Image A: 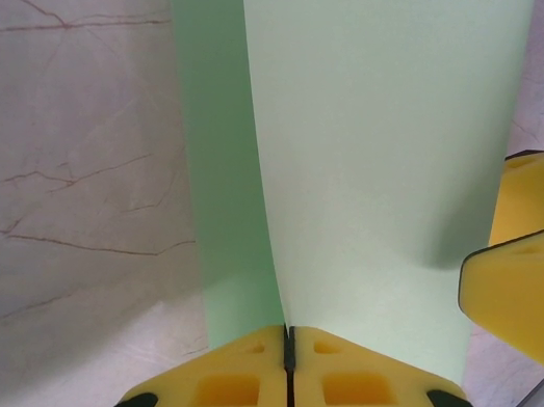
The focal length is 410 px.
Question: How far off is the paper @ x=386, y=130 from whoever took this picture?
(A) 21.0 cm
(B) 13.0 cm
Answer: B

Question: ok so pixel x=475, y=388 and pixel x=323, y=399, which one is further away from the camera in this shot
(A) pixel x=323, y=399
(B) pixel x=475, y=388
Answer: B

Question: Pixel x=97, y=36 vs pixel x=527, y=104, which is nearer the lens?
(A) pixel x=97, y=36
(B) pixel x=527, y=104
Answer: A

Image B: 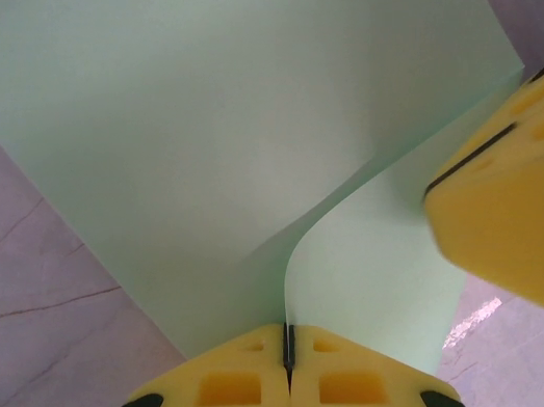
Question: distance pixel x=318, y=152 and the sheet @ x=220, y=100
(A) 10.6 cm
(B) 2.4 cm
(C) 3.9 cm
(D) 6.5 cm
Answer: B

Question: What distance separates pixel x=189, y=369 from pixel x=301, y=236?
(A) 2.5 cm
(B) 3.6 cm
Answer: B

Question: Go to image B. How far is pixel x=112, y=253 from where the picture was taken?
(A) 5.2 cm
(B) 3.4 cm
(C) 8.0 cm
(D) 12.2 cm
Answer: C

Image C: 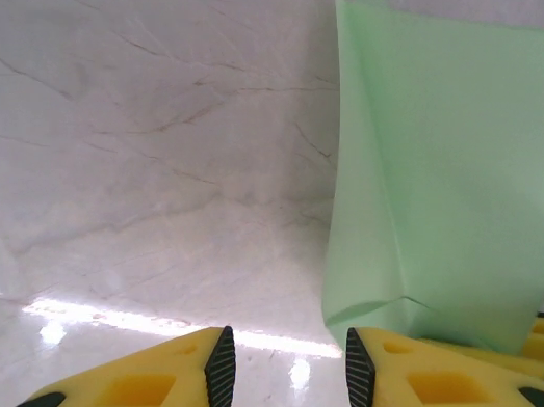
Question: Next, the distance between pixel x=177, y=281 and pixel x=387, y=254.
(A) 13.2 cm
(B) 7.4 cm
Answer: B

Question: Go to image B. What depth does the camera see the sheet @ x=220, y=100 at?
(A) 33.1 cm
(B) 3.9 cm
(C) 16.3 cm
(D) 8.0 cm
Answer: D

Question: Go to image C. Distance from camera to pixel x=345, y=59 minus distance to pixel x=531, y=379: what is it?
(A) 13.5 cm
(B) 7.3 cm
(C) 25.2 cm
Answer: B

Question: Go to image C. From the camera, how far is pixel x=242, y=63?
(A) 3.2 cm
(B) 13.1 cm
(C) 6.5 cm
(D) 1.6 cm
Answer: B

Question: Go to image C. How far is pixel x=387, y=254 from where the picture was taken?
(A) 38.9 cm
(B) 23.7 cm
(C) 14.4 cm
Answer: C

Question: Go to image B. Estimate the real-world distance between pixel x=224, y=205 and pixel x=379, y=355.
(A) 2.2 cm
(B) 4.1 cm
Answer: B

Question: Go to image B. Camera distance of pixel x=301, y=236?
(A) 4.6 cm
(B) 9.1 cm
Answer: B

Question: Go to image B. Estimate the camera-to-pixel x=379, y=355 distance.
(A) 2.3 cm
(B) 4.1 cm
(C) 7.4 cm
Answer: C

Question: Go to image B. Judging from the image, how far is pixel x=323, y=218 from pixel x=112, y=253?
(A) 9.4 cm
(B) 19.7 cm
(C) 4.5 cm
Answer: C

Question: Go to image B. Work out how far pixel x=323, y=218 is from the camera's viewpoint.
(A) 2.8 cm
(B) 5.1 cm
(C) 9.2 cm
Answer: C

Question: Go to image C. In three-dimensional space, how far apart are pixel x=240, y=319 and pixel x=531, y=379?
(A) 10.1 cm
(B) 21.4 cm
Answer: A

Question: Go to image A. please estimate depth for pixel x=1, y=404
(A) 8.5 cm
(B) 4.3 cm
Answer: A

